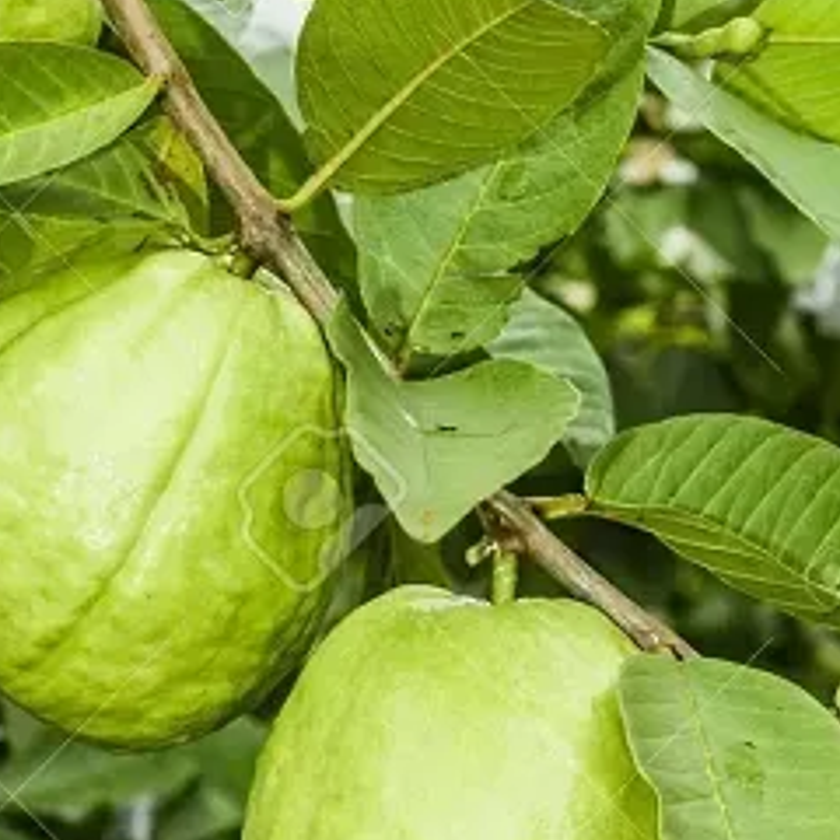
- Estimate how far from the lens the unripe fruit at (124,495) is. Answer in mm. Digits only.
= 723
